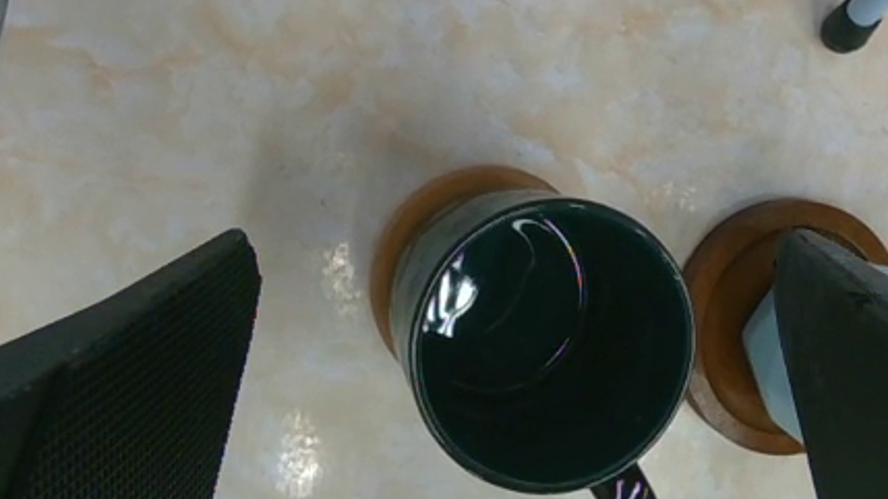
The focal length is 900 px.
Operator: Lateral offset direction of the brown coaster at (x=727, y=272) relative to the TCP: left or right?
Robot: Right.
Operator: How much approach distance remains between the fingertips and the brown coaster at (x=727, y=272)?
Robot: Approximately 11.5 cm.
